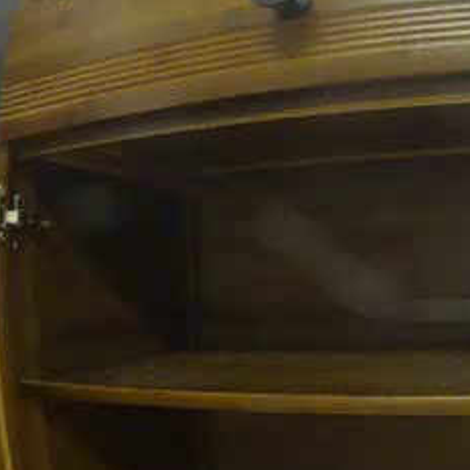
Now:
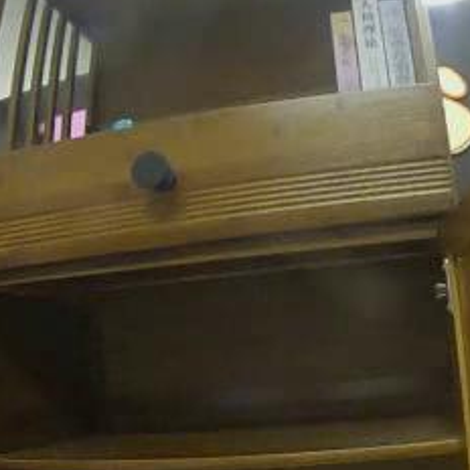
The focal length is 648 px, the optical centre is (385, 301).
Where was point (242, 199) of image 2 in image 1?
[400, 29]
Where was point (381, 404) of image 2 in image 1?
out of view
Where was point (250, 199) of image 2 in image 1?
[412, 29]
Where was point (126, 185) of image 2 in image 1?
[242, 10]
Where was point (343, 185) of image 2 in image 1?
out of view
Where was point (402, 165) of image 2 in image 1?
out of view
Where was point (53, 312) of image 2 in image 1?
[142, 201]
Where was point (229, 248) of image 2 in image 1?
[385, 93]
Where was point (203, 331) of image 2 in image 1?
[329, 231]
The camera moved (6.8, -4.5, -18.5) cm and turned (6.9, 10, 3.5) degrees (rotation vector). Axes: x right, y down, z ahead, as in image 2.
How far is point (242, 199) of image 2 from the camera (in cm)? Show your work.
Same point in image 1: (400, 29)
Lens distortion: too large to triangulate
Depth ≈ 60.0 cm
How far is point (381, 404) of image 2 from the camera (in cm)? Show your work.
Same point in image 1: out of view, so can't triangulate
Depth ≈ 92.4 cm
